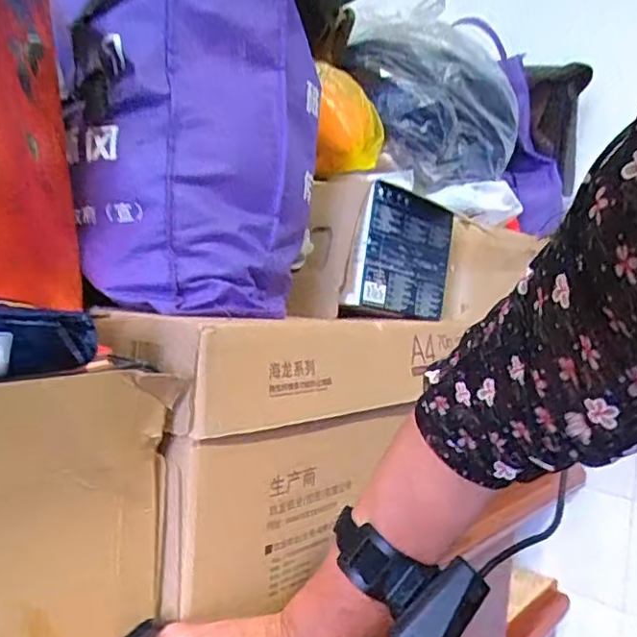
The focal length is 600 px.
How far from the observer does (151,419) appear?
1.382 feet

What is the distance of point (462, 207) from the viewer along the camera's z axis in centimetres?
82.0

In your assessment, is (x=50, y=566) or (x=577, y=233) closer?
(x=577, y=233)

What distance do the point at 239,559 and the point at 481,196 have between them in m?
0.58

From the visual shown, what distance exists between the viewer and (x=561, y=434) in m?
0.31

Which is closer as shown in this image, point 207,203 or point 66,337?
point 66,337

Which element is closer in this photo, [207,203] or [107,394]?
[107,394]

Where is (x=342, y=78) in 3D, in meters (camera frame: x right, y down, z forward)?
(0.029, -0.289, 0.726)

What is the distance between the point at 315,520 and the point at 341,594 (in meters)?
0.14

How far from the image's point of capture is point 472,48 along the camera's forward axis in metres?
0.83

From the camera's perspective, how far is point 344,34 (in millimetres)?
725

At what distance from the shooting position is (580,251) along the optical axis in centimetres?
25.8

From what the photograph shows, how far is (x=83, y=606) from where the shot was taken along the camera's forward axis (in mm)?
406

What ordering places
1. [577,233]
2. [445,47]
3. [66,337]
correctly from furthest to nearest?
[445,47] → [66,337] → [577,233]

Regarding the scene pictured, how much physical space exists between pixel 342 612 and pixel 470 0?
0.86m

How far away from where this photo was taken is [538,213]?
3.124 feet

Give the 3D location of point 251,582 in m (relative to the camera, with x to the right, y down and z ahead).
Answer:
(-0.055, 0.215, 0.489)

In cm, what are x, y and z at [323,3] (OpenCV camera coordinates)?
(0.5, -32.5, 62.2)

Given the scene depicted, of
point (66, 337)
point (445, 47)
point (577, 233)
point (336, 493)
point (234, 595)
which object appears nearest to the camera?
point (577, 233)

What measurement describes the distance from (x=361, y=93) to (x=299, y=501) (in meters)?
0.50

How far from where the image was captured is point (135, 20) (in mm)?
520

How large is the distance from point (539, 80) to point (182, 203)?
722 millimetres

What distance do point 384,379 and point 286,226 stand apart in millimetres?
180
